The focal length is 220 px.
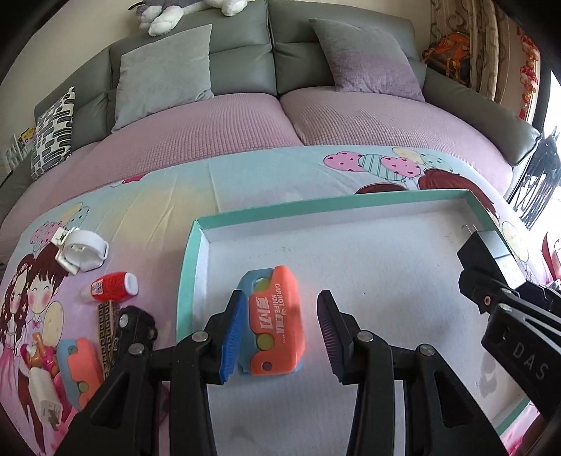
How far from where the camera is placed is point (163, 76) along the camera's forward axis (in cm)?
49.5

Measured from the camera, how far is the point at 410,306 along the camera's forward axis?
13.7cm

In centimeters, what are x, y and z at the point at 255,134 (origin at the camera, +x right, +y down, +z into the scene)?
(-4.6, -20.3, 37.1)

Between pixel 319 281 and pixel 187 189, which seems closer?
pixel 319 281

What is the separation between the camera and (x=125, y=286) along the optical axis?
0.488 ft

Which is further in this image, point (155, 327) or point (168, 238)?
point (168, 238)

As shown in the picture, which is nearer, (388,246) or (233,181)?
(388,246)

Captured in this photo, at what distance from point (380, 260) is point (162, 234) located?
0.688ft

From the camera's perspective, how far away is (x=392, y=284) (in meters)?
0.151

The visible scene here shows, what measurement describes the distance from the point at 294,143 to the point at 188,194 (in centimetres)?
23.5

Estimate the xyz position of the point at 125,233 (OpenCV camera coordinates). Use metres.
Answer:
(-0.180, -0.009, 0.205)

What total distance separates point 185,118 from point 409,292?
0.586 metres

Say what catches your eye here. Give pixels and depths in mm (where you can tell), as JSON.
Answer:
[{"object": "white plug", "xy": [44, 396]}, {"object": "patterned bar", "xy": [107, 326], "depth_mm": 129}, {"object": "sofa", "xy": [281, 115], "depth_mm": 474}]

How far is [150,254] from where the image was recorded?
186 millimetres

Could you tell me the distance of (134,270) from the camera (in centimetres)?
17.5

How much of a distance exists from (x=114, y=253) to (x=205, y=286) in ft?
0.433

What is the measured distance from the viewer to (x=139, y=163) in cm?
33.8

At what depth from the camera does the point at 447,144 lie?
0.358 m
